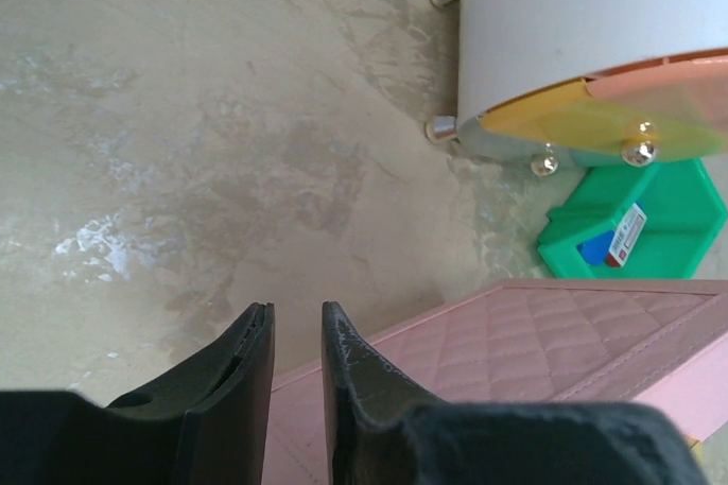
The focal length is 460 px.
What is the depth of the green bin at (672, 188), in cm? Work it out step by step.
Actual size ≈ 18.0 cm
Edges: (550, 219), (726, 219)
Size in pixels = 726 − 550 = 176 px
Distance = focal length × actual size ÷ size in pixels = 460 × 18.0 ÷ 176 = 47.0 cm
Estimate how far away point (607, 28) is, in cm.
23.1
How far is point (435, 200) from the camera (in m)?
0.414
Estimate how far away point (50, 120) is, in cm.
29.4
